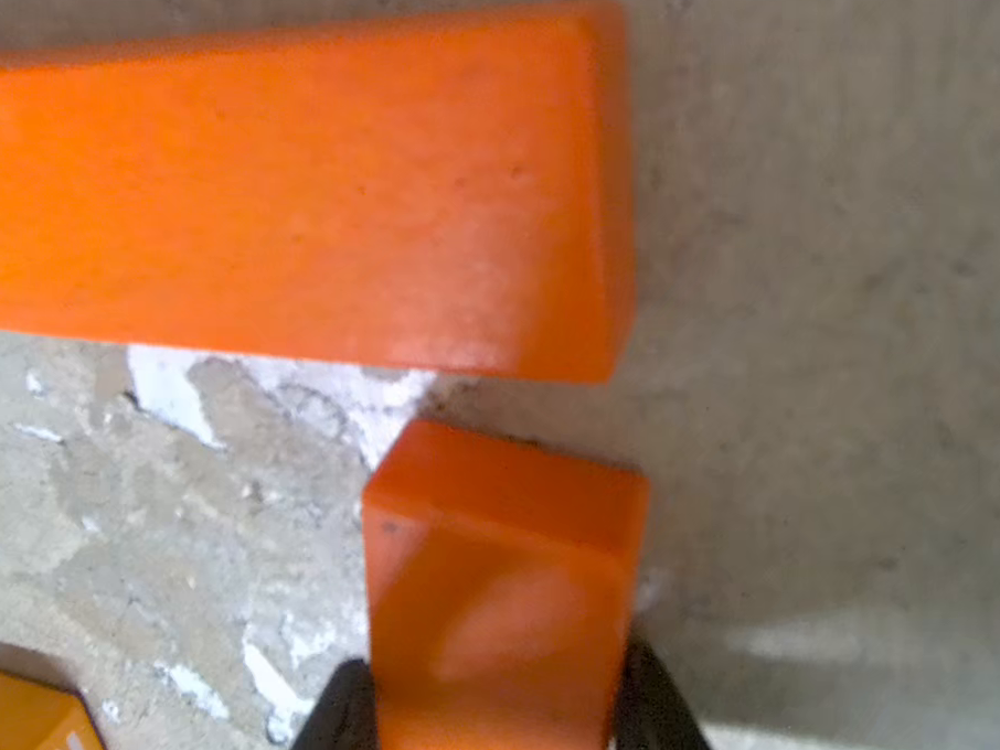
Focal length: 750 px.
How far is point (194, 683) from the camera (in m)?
0.133
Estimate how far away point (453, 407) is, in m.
0.088
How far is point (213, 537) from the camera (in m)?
0.114
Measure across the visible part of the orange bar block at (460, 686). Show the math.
Actual span ≈ 2.7 cm
Endpoints: (373, 673), (610, 710)
Span in pixels = √((610 − 373)² + (710 − 673)²) = 240 px
